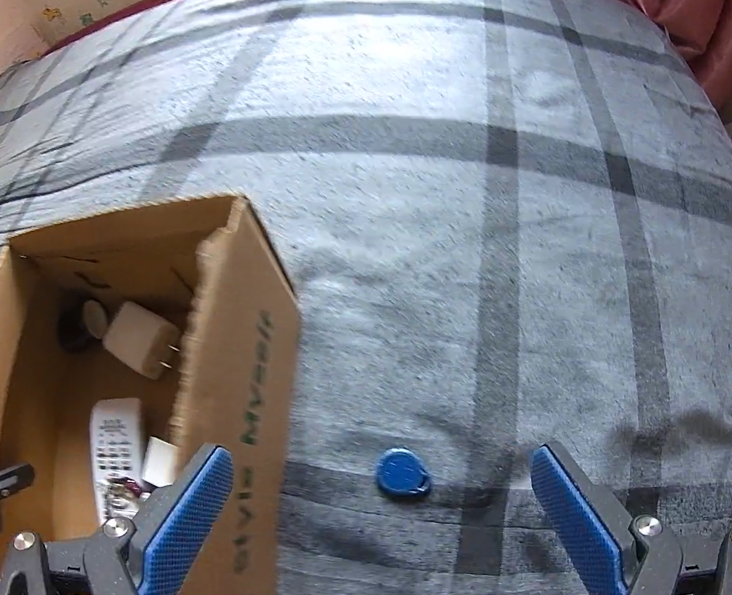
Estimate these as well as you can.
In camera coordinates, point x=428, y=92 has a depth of 340 mm.
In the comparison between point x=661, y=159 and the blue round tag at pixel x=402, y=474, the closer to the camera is the blue round tag at pixel x=402, y=474.
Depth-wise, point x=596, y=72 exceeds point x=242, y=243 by 197 mm.
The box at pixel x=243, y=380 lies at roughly 159 mm from the camera.
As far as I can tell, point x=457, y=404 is 216 mm from the camera.
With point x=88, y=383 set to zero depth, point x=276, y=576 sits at -66 mm.
